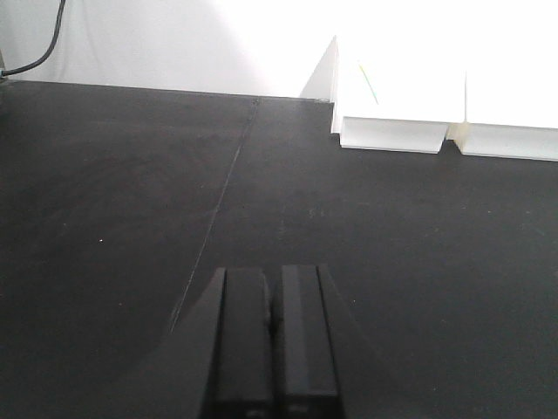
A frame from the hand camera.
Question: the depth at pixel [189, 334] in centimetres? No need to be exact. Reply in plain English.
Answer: 8 cm or so.

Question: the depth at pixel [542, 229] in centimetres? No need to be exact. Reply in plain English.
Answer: 43 cm or so.

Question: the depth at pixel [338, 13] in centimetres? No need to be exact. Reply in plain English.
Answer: 70 cm or so.

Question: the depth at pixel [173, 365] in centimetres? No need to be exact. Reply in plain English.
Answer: 7 cm or so.

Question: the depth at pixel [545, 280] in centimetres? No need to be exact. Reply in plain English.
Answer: 37 cm or so.

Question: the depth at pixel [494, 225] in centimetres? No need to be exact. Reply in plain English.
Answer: 44 cm or so.

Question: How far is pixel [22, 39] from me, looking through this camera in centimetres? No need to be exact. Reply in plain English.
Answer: The camera is 76 cm from pixel [22, 39].

